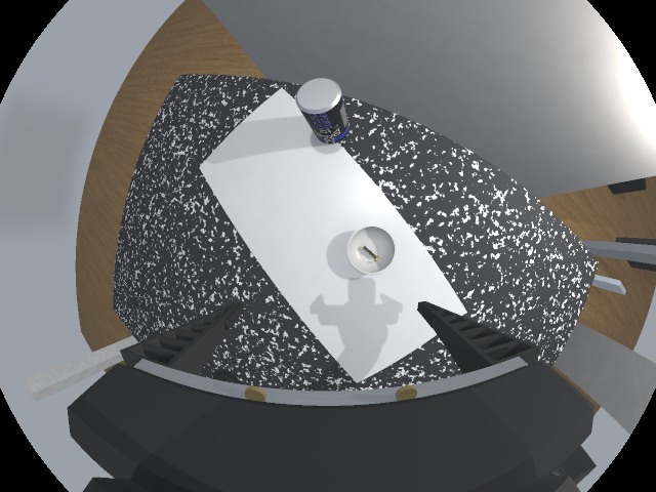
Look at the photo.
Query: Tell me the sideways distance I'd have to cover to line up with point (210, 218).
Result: Left 10 in.
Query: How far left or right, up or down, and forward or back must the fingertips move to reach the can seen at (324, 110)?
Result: Left 0 in, up 7 in and forward 7 in.
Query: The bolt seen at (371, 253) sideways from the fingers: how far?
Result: Right 3 in.
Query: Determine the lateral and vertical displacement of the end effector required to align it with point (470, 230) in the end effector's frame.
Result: Right 10 in and up 1 in.
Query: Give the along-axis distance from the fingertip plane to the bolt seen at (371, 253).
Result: 10 in.
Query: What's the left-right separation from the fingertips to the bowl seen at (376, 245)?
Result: Right 3 in.
